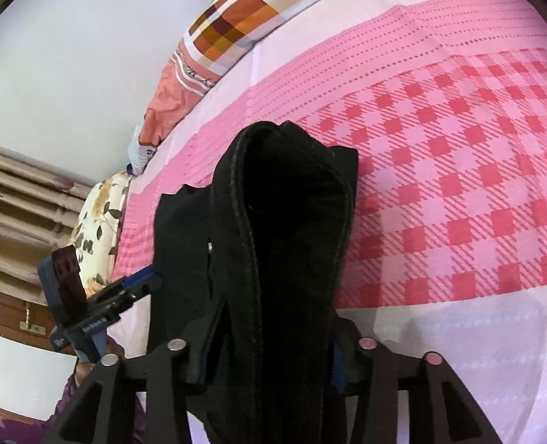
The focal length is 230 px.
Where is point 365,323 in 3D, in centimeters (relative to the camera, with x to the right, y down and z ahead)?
(4.7, 5.1, 10.3)

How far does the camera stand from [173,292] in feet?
0.733

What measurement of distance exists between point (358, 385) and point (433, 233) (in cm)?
7.7

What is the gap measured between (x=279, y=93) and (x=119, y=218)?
2.343ft

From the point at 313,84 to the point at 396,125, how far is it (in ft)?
0.346

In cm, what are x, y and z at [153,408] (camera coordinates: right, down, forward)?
(-3.2, 5.0, 4.1)

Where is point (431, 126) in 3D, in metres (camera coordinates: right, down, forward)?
(0.092, -0.057, 0.105)

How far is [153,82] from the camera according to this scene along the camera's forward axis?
1.765ft

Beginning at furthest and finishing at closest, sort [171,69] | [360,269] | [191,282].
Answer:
[171,69] → [191,282] → [360,269]

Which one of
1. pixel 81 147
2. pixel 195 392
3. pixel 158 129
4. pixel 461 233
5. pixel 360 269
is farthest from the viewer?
pixel 81 147

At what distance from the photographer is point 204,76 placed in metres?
0.401

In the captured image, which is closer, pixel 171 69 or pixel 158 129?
pixel 171 69

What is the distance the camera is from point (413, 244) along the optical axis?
99mm

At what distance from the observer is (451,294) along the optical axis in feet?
0.257

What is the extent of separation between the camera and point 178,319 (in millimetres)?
205

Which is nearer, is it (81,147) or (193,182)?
(193,182)

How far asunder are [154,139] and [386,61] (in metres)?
0.635

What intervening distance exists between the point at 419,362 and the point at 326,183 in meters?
0.087

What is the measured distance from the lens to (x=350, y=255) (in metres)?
0.122

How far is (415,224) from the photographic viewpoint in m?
0.101

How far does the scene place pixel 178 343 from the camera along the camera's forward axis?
71mm

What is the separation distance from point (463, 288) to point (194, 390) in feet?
0.380
